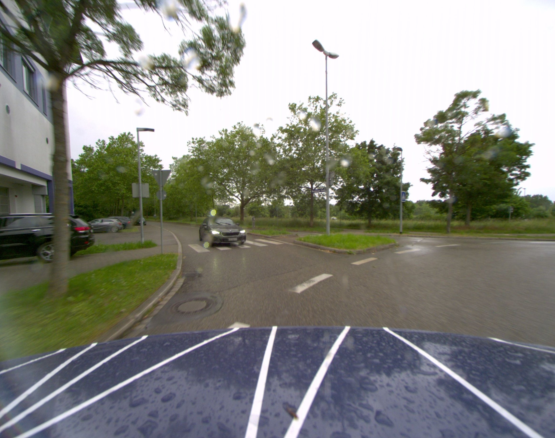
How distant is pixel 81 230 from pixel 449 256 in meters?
13.8

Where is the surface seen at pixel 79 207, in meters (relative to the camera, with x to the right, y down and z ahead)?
(-37.01, -2.12, 39.87)

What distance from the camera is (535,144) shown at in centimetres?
1644

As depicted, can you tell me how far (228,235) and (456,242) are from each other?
12120 mm

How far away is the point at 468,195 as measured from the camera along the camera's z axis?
1840 cm

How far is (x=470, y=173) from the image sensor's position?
45.3ft

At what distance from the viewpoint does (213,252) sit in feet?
32.3

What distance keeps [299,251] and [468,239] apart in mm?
11196

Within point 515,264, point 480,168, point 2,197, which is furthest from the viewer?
point 2,197

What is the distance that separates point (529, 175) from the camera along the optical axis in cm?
1719

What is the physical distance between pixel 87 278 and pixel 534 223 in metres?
29.7

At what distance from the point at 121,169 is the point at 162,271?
104 ft

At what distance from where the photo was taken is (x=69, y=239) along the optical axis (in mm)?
7609

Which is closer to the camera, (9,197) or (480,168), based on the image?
(480,168)

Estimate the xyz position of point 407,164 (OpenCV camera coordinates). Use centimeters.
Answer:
(1505, -636, 2531)

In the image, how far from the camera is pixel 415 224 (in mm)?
22162

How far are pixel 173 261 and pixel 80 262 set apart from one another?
368 centimetres

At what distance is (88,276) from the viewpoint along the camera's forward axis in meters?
5.75

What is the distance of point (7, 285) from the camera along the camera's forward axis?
5.27 metres

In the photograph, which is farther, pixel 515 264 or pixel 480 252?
pixel 480 252

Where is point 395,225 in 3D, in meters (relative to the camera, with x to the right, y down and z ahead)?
(13.10, 0.71, 24.22)

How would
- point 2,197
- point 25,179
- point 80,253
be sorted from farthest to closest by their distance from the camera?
point 2,197 → point 25,179 → point 80,253

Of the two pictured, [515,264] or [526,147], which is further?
[526,147]
